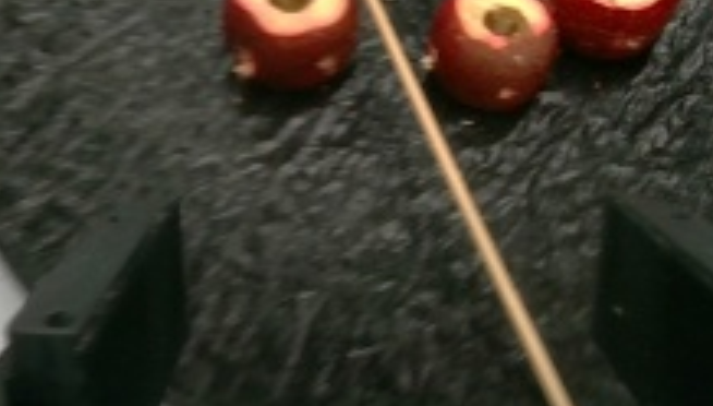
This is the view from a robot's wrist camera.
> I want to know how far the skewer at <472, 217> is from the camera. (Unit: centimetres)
Approximately 15.3 centimetres.
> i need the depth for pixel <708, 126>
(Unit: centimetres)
Close to 16.6 centimetres.
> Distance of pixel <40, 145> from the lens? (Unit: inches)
Pixel <40, 145> sits about 5.7 inches away.
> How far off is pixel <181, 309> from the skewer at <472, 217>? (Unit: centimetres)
Estimated: 7.5 centimetres.
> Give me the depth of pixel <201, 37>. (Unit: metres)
The camera is 0.173 metres from pixel <201, 37>.
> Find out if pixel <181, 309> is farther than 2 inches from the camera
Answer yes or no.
yes
